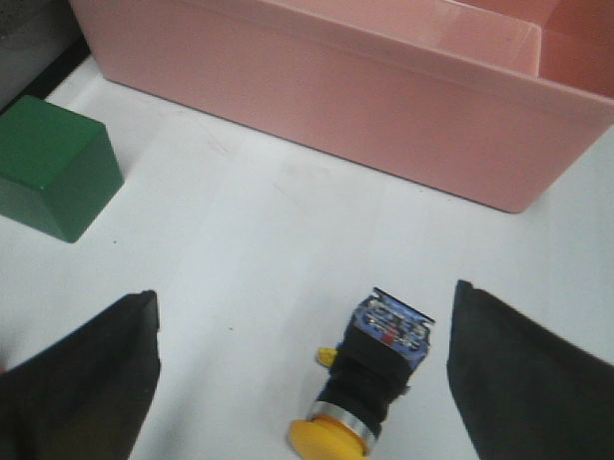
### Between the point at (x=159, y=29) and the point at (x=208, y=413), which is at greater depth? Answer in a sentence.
It would be the point at (x=159, y=29).

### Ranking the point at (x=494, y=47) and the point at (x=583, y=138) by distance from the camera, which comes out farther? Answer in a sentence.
The more distant is the point at (x=494, y=47).

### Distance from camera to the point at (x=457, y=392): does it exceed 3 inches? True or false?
true

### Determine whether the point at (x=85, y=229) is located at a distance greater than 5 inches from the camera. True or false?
true

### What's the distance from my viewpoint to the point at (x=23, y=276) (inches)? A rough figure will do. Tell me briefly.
Around 9 inches.

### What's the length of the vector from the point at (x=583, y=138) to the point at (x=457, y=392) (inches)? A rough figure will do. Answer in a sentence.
My estimate is 7 inches.

